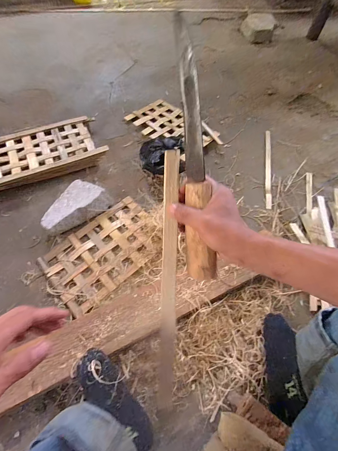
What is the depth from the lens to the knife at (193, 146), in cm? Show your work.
Opposite edges: (183, 16), (197, 280)
True size across the line of sight ≈ 33.5 cm
Apparent size = √((197 - 183)² + (280 - 16)²) = 264 px
Focal length ≈ 230 px
Distance = focal length · true size / apparent size = 230 · 33.5 / 264 = 29.2 cm
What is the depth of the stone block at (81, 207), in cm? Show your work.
Opposite edges: (42, 228), (102, 187)
True size across the line of sight ≈ 23.8 cm
Apparent size = √((102 - 42)² + (228 - 187)²) = 73 px
Distance = focal length · true size / apparent size = 230 · 23.8 / 73 = 75.0 cm
